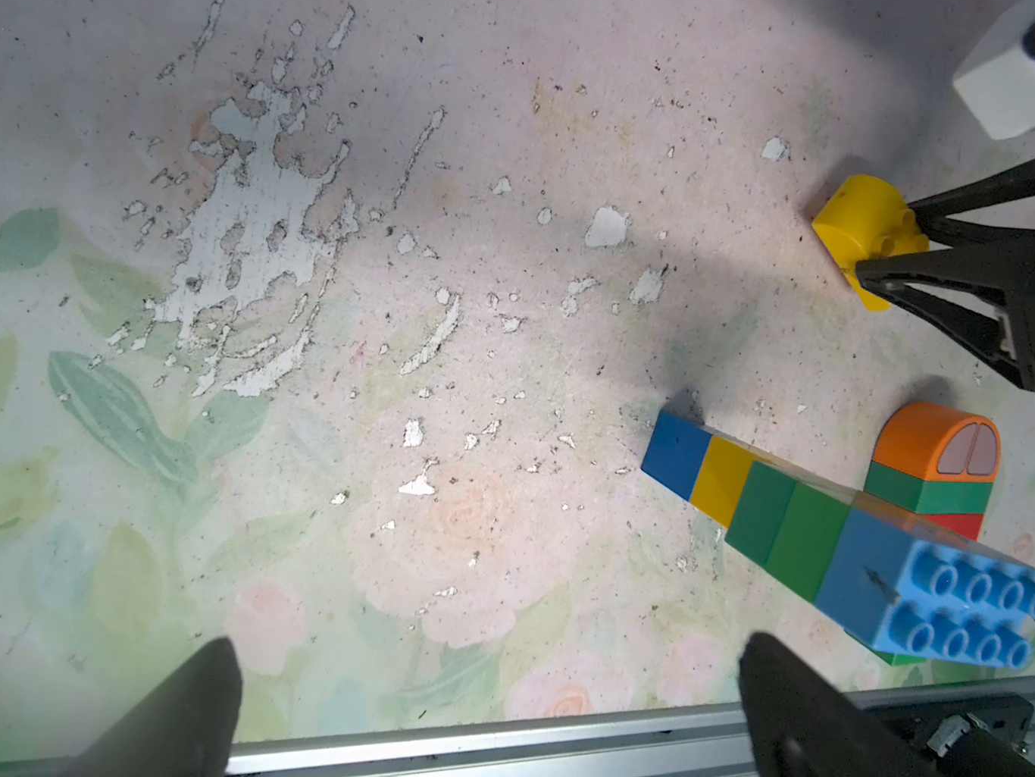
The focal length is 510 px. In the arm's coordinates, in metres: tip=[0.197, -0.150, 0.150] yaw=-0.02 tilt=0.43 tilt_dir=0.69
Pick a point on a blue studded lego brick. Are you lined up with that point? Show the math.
Blue studded lego brick: pixel (674, 456)
Where the gripper would land: (387, 414)
Gap right in the image ≈ 0.135 m
Gap up in the image ≈ -0.027 m
Image right, in the arm's axes = (cos(yaw), sin(yaw)) = (cos(-0.02), sin(-0.02)) = (1.000, -0.020)
Image up, in the arm's axes = (-sin(yaw), cos(yaw)) = (0.020, 1.000)
Move = gap right · image right + gap up · image up = 0.135 · (1.000, -0.020) + (-0.027) · (0.020, 1.000) = (0.134, -0.030) m
Goal = tip + move = (0.197, -0.150) + (0.134, -0.030) = (0.331, -0.180) m
Distance to move = √(0.134² + (-0.030)²) = 0.137 m
Lined up (within 0.02 m)? 0.137 ≥ 0.02, so no
